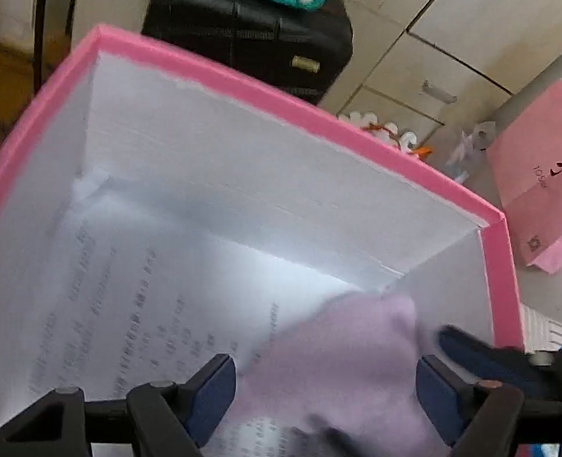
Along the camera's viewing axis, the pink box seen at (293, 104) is 163 mm out.
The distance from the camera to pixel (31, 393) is 162 mm.
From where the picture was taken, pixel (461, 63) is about 895 mm away.
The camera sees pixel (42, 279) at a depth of 187 mm.
